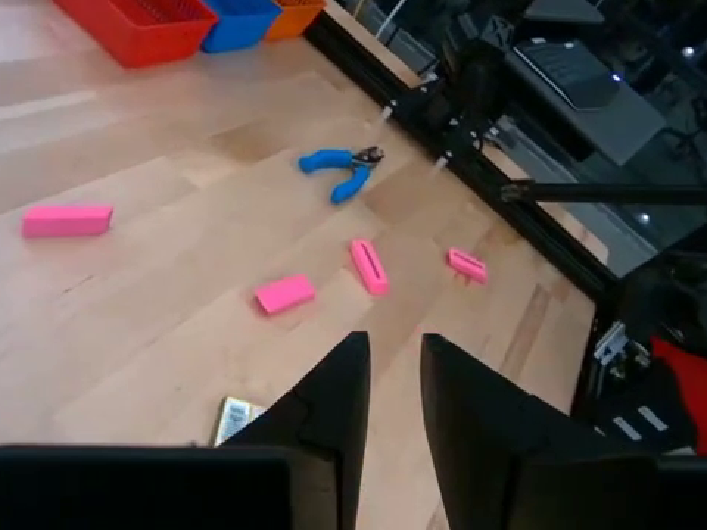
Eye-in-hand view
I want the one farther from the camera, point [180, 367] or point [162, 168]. point [162, 168]
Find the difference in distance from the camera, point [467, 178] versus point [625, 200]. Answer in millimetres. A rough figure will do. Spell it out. ninety-six millimetres
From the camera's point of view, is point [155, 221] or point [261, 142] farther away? point [261, 142]
